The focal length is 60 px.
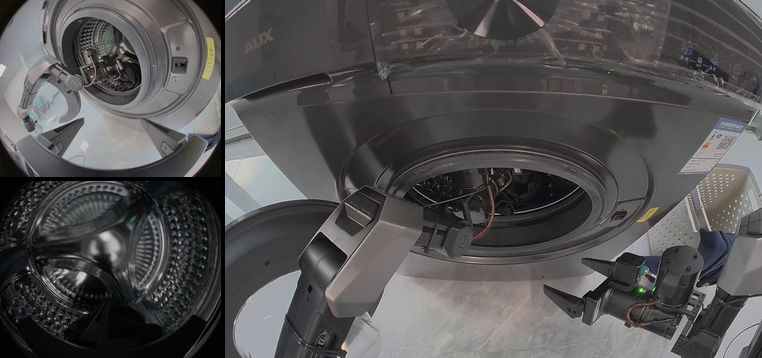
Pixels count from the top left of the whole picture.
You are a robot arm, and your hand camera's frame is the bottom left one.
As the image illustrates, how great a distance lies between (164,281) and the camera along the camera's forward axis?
189mm

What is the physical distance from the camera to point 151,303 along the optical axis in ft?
0.644

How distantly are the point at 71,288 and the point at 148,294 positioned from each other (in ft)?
1.019

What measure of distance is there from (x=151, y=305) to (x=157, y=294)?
52 millimetres

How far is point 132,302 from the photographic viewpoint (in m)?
0.222

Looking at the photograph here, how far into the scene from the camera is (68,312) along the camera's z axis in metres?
0.160

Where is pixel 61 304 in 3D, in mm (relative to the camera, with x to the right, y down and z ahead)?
(-180, 130, 160)

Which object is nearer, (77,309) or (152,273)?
(77,309)

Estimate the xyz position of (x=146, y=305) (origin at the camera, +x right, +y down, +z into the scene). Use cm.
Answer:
(15.0, 15.4, 20.5)

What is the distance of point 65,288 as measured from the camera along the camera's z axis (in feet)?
0.542

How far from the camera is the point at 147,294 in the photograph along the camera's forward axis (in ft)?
0.773

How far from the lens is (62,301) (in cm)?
16.3

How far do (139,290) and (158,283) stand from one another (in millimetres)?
92

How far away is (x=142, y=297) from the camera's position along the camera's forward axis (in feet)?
0.787

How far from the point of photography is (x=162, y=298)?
0.170 meters

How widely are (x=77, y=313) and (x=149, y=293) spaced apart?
309 mm

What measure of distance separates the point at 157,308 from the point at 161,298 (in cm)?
4.4

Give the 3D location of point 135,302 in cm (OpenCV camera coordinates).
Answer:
(10.9, 14.5, 22.8)

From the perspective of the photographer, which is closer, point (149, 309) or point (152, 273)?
point (149, 309)

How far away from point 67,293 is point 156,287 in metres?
0.350
